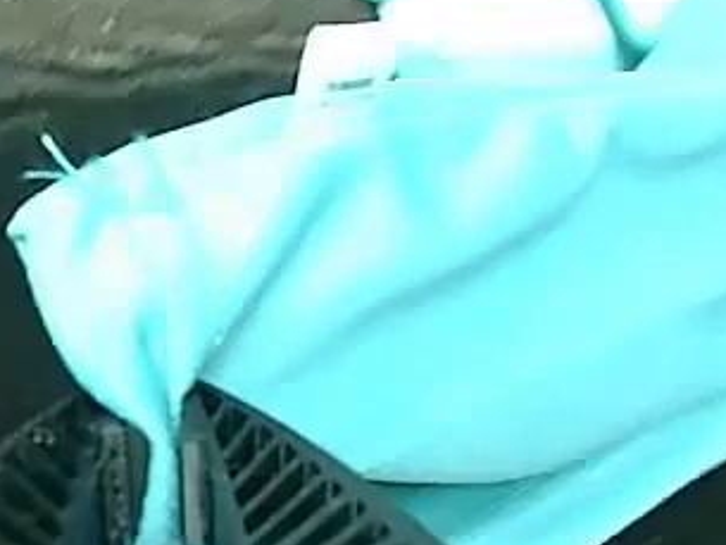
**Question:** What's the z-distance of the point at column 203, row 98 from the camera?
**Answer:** 24.7 cm.

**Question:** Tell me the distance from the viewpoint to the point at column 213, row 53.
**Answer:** 24.7 cm.

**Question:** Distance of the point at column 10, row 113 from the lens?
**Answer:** 24.6 cm.

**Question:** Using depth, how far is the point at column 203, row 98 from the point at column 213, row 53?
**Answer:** 1.1 cm.

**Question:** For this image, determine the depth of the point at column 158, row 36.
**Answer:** 24.6 cm.

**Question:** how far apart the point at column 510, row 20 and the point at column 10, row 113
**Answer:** 11.6 cm.

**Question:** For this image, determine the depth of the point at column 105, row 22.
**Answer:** 24.5 cm.

